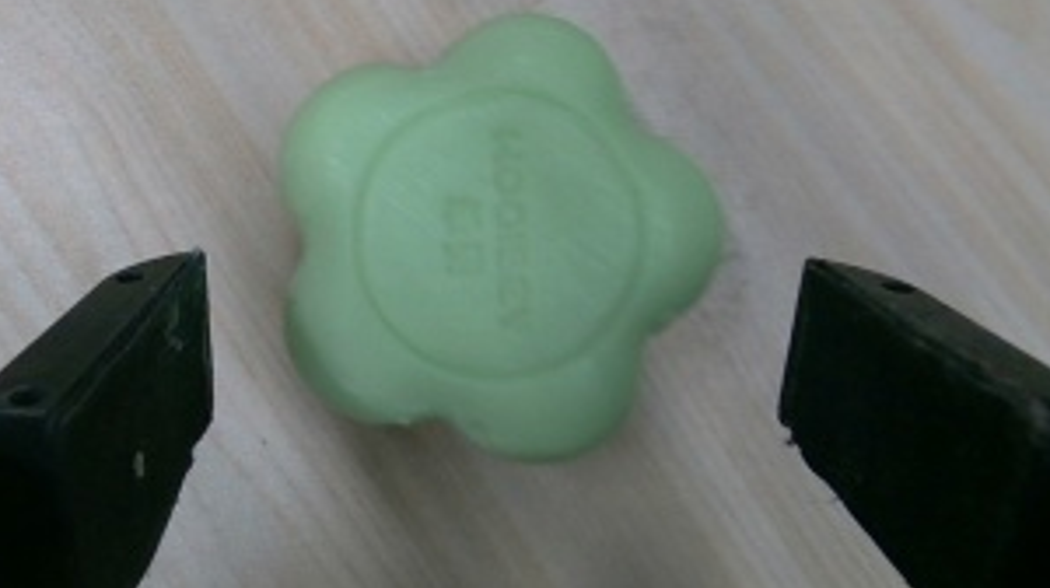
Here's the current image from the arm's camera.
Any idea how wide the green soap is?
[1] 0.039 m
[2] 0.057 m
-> [2]
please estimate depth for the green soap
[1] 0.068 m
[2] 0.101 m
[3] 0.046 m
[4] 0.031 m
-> [2]
